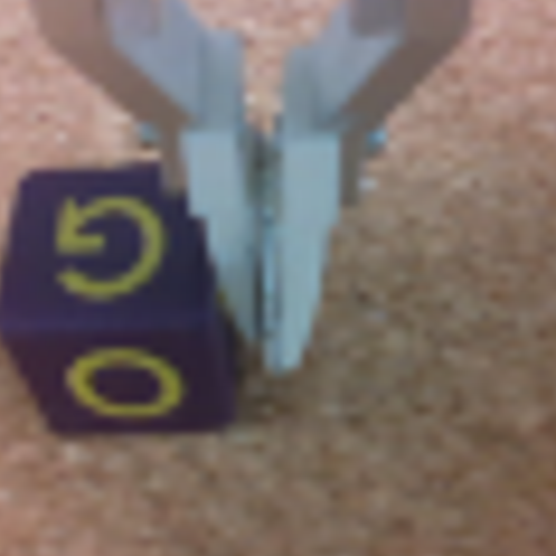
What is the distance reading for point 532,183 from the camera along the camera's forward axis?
8.50 inches

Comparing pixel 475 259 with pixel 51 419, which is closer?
pixel 51 419

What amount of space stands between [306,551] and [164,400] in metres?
0.097

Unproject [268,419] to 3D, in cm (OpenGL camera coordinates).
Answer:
(-0.2, -2.7, -18.4)

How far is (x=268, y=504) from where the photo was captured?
0.573ft

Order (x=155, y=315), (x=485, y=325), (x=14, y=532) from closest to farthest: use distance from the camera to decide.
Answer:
(x=14, y=532)
(x=485, y=325)
(x=155, y=315)

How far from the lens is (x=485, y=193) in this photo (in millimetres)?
215

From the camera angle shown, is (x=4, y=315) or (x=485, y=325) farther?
(x=4, y=315)

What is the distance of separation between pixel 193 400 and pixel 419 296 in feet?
0.274

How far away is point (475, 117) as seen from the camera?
22.8cm

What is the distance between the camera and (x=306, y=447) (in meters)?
0.181

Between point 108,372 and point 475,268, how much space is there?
0.314 ft

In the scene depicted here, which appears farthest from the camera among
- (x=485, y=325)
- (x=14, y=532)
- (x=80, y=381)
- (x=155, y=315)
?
(x=80, y=381)

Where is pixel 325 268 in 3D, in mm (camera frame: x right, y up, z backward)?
(10, 2, -204)

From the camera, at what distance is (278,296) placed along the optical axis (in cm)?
23.5

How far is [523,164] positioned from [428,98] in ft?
0.093

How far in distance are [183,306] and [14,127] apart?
57 millimetres

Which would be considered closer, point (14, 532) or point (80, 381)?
point (14, 532)

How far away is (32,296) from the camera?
23.1cm

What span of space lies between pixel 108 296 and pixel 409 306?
2.88 inches

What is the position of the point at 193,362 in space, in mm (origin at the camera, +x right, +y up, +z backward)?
(-21, -21, -243)

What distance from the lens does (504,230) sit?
20.8 centimetres

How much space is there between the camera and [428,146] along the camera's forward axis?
0.732 ft
